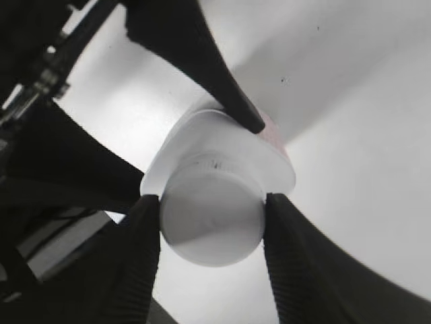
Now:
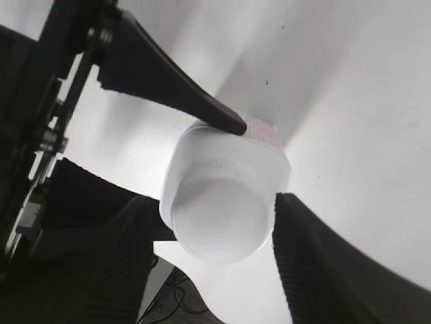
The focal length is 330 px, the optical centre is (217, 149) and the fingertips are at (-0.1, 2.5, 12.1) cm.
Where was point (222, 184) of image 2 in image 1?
[224, 182]
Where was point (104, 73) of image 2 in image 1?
[133, 21]
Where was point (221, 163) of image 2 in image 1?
[227, 159]
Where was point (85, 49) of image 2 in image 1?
out of view
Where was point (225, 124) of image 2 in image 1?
[242, 118]
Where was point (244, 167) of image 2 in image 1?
[251, 169]
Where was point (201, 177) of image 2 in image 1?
[202, 168]
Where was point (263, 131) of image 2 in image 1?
[274, 133]
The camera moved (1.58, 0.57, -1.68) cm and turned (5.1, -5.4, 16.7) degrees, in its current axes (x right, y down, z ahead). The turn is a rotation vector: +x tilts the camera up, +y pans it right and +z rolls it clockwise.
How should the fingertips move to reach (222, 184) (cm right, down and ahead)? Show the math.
In image 1: (224, 182)
Lens distortion: small
Corrected for the turn = (224, 182) rotated by (-5.1, 5.4, -16.7) degrees = (269, 204)
Parallax in x = 269 - 222 = 47 px
Pixels from centre = 269 - 217 = 52 px
Depth = (focal length × move right - pixels from centre × move ahead) / parallax = (330 × 1.58 - 52 × (-1.68)) / 47 = (521.4 - (-87.36)) / 47 = 608.76 / 47 = 13.0 cm
Right of the camera = (x - centre x) × depth / focal length = (222 - 217) × 13.0 / 330 = 0.2 cm
Down from the camera = (y - centre y) × depth / focal length = (184 - 149) × 13.0 / 330 = 1.4 cm
From the fingertips = (right, down, depth) - fingertips = (0.2, 1.4, 13.0) - (-0.1, 2.5, 12.1) = (0.3, -1.1, 0.9) cm
Between the fingers? maybe
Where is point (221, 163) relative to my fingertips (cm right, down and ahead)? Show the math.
In image 1: (227, 159)
Lens distortion: small
Corrected for the turn = (227, 159) rotated by (-5.1, 5.4, -16.7) degrees = (265, 180)
Parallax in x = 265 - 221 = 44 px
Pixels from centre = 265 - 217 = 48 px
Depth = (focal length × move right - pixels from centre × move ahead) / parallax = (330 × 1.58 - 48 × (-1.68)) / 44 = (521.4 - (-80.64)) / 44 = 602.04 / 44 = 13.7 cm
Right of the camera = (x - centre x) × depth / focal length = (221 - 217) × 13.7 / 330 = 0.2 cm
Down from the camera = (y - centre y) × depth / focal length = (163 - 149) × 13.7 / 330 = 0.6 cm
From the fingertips = (right, down, depth) - fingertips = (0.2, 0.6, 13.7) - (-0.1, 2.5, 12.1) = (0.3, -1.9, 1.6) cm
Between the fingers? no
